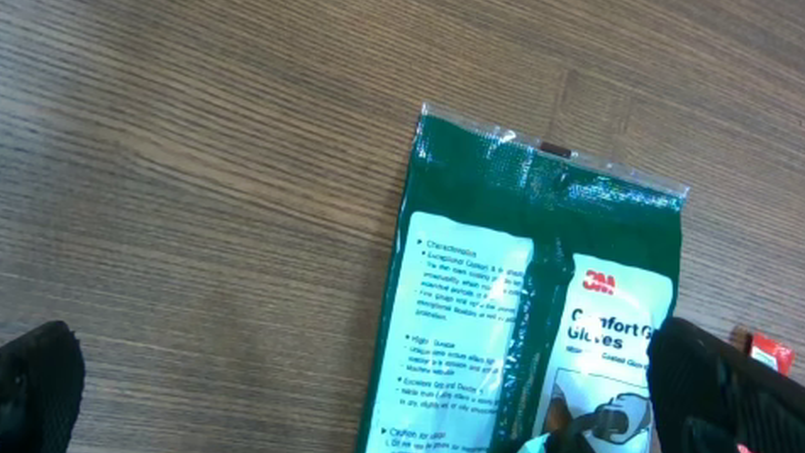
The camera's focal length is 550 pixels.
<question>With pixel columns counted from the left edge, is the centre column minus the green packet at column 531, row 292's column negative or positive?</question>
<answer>negative</answer>
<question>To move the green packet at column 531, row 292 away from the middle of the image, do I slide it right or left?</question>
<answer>right</answer>
